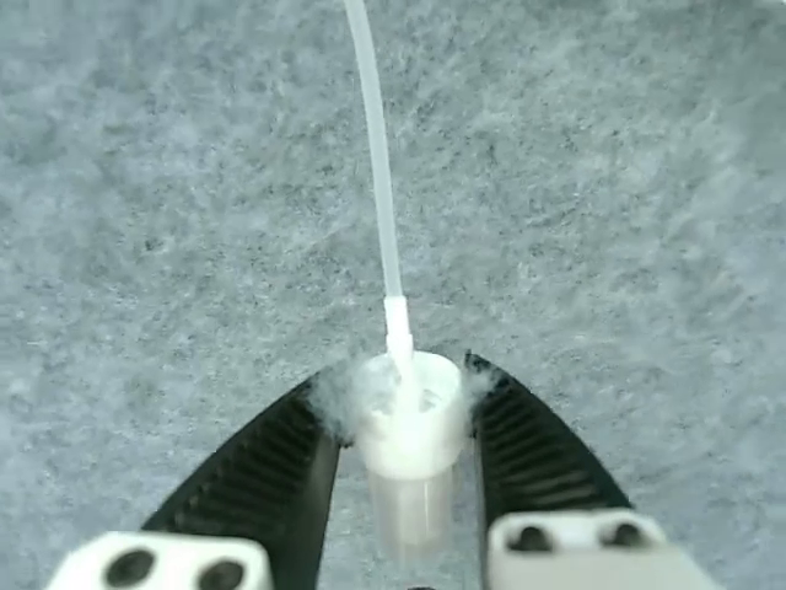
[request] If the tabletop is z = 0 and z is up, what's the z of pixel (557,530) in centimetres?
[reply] 8.2
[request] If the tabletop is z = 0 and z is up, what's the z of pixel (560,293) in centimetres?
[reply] 0.0
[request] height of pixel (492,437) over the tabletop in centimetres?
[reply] 5.6
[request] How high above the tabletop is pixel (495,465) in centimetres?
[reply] 6.4
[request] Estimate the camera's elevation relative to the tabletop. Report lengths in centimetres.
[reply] 13.7
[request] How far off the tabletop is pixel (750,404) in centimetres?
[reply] 0.0
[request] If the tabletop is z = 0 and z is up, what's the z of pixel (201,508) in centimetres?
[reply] 7.7
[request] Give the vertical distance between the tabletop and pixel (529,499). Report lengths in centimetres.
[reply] 7.3
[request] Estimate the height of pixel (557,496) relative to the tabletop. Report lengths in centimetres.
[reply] 7.3
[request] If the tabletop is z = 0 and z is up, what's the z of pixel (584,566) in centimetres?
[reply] 8.9
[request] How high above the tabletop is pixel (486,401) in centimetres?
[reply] 4.4
